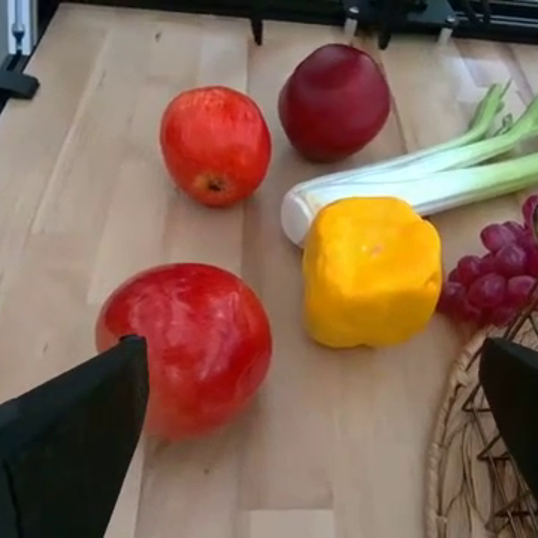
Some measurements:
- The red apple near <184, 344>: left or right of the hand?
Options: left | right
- left
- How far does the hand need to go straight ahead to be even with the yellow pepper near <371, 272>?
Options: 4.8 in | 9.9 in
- 4.8 in
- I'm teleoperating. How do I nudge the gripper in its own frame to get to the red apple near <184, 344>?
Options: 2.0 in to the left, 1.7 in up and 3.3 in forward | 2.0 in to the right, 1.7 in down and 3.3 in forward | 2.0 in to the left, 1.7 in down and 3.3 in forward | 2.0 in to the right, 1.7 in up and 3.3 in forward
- 2.0 in to the left, 1.7 in down and 3.3 in forward
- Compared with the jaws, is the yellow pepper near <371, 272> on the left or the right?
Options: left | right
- right
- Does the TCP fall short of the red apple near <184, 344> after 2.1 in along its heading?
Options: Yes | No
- Yes
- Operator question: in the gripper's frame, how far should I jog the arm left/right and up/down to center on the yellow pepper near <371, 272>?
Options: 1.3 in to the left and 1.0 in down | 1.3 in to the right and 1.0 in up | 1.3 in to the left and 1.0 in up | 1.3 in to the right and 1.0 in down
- 1.3 in to the right and 1.0 in down
